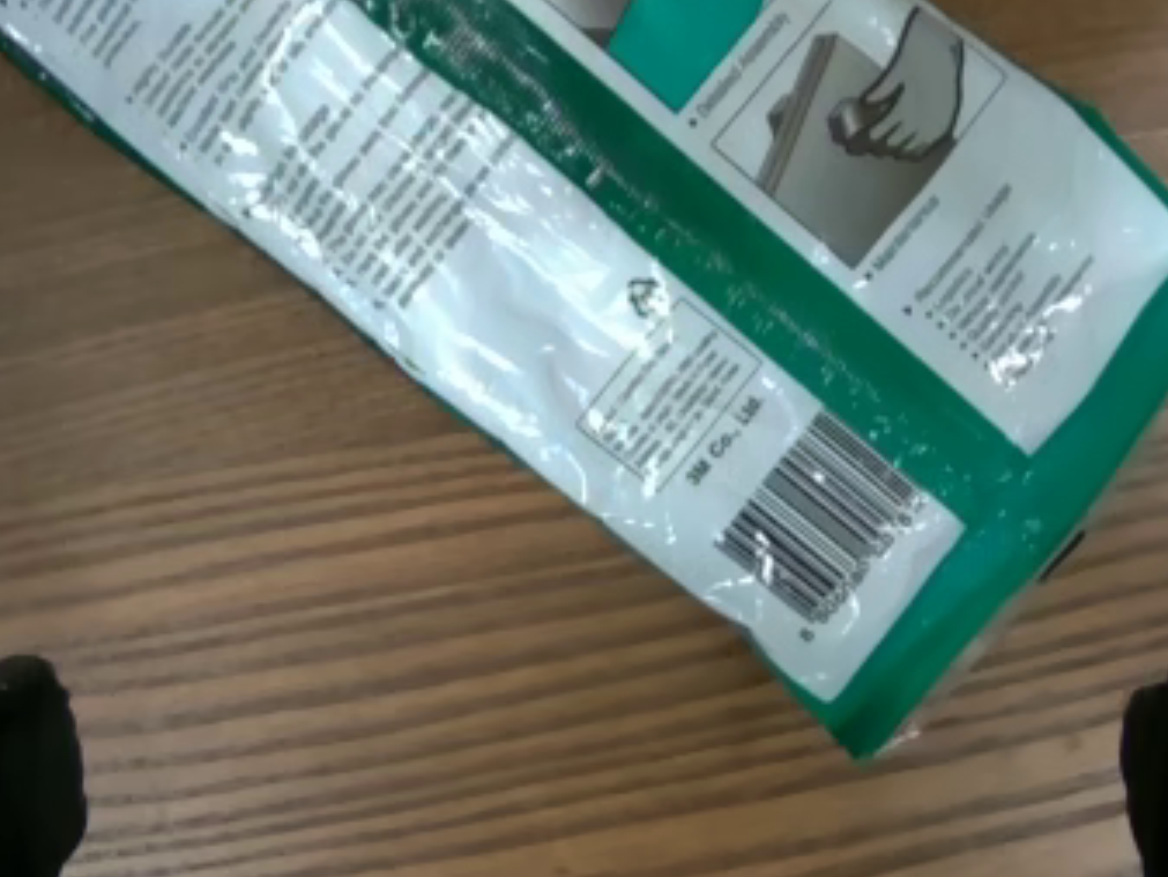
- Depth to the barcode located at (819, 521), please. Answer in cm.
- 23.2cm
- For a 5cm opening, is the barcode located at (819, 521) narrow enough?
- Yep
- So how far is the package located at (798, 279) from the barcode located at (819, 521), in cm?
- 5.0cm
